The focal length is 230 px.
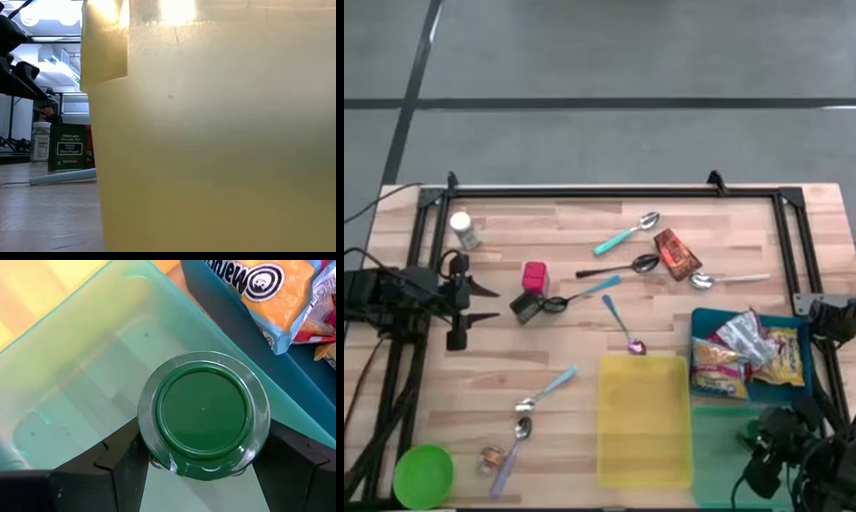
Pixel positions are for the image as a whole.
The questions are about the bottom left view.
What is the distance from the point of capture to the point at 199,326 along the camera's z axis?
20.9 centimetres

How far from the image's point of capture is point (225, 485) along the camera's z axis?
7.25 inches

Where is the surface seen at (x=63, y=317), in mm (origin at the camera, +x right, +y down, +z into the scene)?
(-102, -67, 228)

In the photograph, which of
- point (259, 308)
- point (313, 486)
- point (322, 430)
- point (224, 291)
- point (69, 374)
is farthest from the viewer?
point (69, 374)

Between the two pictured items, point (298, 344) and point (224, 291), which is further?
point (298, 344)

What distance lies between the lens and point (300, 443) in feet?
0.236

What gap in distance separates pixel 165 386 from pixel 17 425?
192mm

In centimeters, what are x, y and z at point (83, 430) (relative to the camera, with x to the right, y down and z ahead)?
(-7.3, 3.9, 20.4)

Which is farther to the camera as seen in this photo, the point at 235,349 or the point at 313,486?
the point at 235,349

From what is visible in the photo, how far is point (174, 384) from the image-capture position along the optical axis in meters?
0.077

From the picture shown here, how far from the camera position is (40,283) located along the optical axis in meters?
0.237

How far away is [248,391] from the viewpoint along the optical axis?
0.242ft

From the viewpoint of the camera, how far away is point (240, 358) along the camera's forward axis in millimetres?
196

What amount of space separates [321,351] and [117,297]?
0.614 feet

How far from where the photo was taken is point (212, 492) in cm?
18.5

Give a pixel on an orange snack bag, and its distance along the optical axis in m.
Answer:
[287, 291], 0.117 m

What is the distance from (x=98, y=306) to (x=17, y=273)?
97 millimetres

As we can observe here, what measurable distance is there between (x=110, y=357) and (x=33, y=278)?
0.398ft
